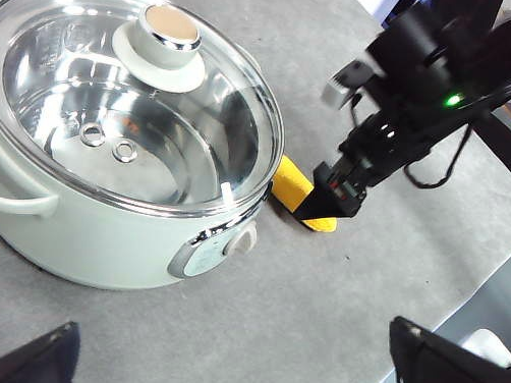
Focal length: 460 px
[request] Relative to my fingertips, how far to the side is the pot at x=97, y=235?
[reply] Estimate: 3.8 inches left.
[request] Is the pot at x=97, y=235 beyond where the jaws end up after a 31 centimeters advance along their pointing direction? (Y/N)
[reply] N.
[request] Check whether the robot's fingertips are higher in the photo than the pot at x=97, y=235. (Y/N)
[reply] N.
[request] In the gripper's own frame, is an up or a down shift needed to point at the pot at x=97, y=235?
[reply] Go down.
